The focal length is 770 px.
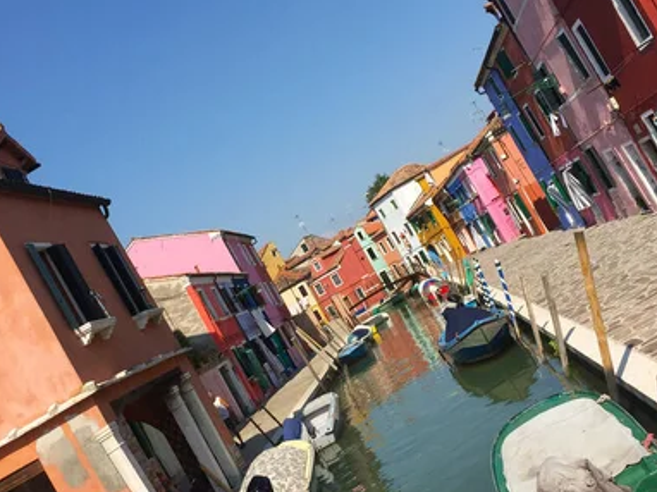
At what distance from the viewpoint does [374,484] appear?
15.7 m

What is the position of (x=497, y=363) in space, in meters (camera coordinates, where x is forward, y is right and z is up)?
(20.66, 4.56, -3.18)

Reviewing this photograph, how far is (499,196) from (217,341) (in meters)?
21.0

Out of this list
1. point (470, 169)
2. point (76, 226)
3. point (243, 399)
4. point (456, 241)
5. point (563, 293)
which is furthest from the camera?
point (456, 241)

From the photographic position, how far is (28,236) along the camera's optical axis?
13.2 meters

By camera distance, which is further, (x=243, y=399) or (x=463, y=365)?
(x=243, y=399)

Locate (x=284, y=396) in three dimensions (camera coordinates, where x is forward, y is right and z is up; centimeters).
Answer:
(3024, -174, -597)

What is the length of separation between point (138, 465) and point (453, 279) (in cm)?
3476

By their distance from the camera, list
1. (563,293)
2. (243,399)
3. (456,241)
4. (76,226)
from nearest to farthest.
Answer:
(76,226)
(563,293)
(243,399)
(456,241)

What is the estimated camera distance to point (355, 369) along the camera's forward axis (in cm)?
3422

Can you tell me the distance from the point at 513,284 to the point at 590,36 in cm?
893

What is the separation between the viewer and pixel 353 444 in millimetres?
20190

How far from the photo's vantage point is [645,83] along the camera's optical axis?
19.5m

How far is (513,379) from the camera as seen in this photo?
60.2 feet

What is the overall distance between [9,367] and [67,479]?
202 cm

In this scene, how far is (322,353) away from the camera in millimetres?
37474

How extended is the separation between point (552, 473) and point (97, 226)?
11702 mm

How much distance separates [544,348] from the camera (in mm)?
18069

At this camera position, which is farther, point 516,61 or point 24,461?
point 516,61

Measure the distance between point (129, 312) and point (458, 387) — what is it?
9449mm

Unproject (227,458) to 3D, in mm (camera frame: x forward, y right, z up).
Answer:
(16850, -2232, -4715)

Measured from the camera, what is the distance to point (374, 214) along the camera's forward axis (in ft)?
248

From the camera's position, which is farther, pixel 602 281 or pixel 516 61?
pixel 516 61
